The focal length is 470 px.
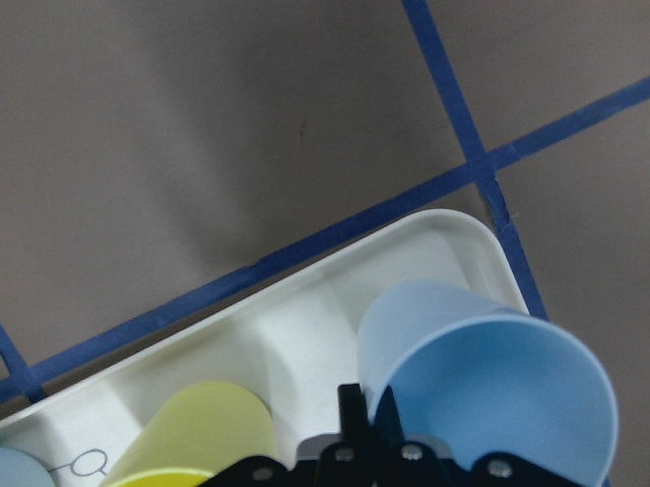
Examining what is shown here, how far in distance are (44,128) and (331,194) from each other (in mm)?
129

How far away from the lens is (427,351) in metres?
0.212

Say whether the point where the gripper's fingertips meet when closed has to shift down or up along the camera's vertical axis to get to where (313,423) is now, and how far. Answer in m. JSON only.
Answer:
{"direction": "down", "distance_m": 0.033}

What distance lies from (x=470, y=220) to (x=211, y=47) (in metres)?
0.139

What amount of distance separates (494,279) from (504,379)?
6.7cm

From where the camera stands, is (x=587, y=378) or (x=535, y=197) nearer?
(x=587, y=378)

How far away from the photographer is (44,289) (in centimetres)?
21.6

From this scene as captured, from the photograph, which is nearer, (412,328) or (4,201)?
(412,328)

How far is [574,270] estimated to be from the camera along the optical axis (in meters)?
0.239

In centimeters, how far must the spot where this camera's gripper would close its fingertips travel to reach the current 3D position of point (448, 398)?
5.0

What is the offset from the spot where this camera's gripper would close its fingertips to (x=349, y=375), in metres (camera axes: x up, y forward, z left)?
(-0.008, 0.075, 0.001)

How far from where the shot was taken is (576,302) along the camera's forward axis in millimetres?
242

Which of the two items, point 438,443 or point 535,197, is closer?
point 438,443

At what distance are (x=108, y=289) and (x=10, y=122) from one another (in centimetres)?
8.3

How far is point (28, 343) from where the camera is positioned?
0.721 feet

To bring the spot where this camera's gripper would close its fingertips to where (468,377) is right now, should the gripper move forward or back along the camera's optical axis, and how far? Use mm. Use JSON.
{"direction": "forward", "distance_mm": 31}

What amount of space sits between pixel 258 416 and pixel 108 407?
0.251 feet

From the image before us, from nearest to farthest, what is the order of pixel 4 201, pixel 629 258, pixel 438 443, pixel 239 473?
pixel 239 473, pixel 438 443, pixel 4 201, pixel 629 258

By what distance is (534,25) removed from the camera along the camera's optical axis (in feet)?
0.704

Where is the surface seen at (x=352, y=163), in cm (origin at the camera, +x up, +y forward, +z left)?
(3.8, 21.9, -1.2)

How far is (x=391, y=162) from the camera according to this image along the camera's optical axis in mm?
220

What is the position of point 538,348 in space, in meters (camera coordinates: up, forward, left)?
(-0.035, 0.157, -0.070)

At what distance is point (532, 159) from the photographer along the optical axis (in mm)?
226

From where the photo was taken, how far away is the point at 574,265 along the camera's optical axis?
9.37 inches

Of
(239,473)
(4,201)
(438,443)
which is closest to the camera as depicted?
(239,473)

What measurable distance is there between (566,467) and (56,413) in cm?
21.7

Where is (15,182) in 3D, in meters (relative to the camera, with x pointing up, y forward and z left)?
(0.028, 0.207, 0.137)
